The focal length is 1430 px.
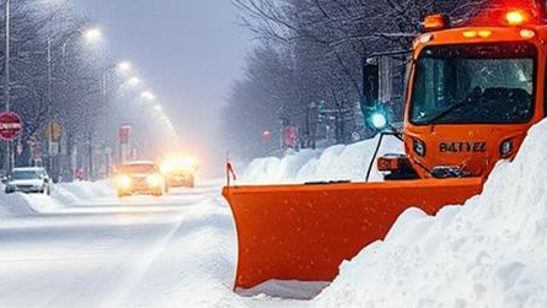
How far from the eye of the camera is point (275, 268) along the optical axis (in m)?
14.1

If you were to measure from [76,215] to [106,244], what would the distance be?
52.1ft

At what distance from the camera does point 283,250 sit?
1405cm

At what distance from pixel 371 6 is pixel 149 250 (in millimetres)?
14242

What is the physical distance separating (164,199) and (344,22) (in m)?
18.5

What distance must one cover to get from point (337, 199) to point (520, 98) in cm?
258

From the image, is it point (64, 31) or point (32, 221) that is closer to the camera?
point (32, 221)

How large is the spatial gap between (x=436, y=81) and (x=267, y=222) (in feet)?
8.73

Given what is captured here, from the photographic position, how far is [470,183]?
1305 cm

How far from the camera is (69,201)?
5453 centimetres

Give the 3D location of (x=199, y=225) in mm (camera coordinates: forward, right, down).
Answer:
(27996, -1418, 1377)

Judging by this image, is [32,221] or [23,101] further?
[23,101]

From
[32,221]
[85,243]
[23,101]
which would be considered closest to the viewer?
[85,243]

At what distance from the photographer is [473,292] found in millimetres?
8978

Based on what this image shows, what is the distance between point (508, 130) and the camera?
14.7 m

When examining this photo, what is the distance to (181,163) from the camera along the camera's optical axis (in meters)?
75.2

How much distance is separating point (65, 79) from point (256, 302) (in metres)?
67.5

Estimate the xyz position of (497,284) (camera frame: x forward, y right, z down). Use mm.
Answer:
(8562, 1341, 784)

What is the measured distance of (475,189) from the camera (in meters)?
13.1

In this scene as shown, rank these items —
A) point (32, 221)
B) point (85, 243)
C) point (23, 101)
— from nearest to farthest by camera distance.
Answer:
point (85, 243) → point (32, 221) → point (23, 101)

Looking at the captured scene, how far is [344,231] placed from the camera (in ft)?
45.2

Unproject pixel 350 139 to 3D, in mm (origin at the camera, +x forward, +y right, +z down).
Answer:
(67928, 3666, -696)
